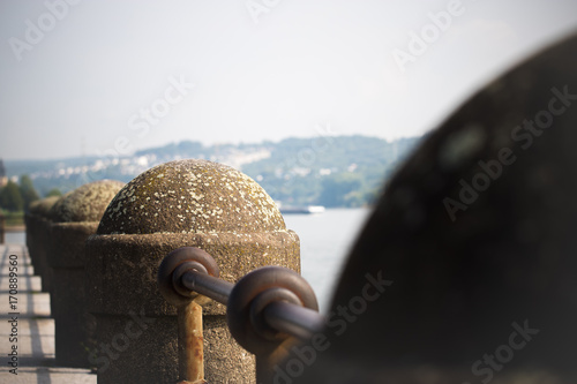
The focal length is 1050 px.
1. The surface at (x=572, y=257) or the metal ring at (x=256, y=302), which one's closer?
surface at (x=572, y=257)
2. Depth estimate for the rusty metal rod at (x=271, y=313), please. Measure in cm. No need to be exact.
201
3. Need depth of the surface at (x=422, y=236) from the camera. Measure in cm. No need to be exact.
157
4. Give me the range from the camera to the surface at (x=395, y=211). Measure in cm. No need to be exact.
161
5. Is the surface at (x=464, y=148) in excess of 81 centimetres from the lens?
Yes
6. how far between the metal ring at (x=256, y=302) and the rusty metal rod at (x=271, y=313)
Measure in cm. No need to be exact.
4
